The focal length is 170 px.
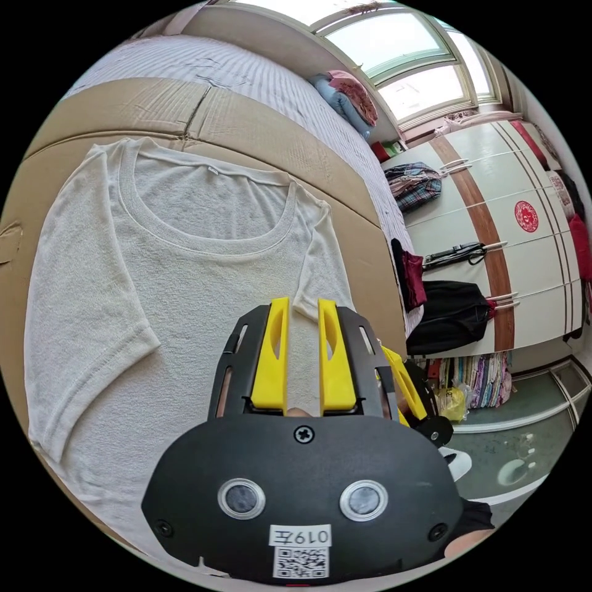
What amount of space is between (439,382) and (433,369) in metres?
0.21

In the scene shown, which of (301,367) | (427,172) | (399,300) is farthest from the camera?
(427,172)

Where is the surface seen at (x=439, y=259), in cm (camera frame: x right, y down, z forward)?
(168.7, -47.7, 163.2)

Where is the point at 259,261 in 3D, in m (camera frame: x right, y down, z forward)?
(-0.054, -0.054, 0.234)

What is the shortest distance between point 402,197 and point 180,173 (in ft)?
7.92

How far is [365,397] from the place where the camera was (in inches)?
2.44

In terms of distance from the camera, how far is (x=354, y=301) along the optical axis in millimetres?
399

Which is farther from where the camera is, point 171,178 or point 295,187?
point 295,187

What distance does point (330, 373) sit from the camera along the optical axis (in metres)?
0.07

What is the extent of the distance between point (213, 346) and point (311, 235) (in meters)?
0.26

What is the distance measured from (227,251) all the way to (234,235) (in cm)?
3.0

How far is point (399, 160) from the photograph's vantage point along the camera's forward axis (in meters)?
1.78

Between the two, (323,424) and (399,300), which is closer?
(323,424)

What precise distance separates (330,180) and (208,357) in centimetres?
55.1

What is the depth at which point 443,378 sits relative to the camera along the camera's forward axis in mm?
1725

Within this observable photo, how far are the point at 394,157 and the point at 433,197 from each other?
952 millimetres

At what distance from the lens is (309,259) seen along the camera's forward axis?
1.001 feet

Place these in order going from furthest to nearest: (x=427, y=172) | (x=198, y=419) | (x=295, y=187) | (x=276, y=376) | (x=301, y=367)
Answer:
(x=427, y=172) → (x=295, y=187) → (x=301, y=367) → (x=198, y=419) → (x=276, y=376)

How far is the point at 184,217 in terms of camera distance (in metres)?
0.17

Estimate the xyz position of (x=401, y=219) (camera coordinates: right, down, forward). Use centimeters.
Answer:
(89.0, -69.4, 124.8)

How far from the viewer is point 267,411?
0.06 meters

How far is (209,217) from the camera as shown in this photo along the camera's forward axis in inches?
7.61

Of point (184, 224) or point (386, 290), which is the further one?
point (386, 290)
